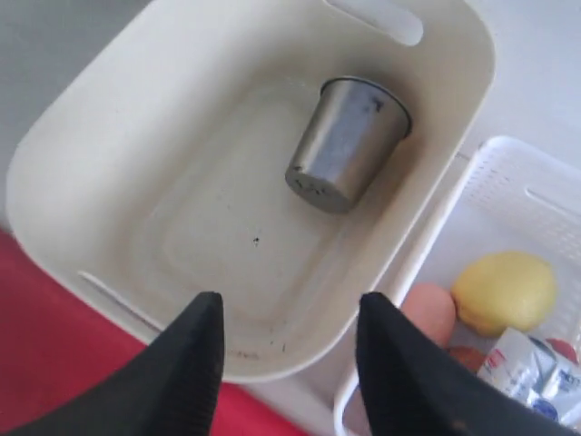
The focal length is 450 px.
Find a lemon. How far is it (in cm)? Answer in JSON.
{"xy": [507, 290], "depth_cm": 28.4}
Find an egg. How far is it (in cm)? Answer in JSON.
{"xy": [428, 306], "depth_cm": 29.6}
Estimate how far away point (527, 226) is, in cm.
33.8
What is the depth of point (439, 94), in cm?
29.6
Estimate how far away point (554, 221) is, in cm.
31.8
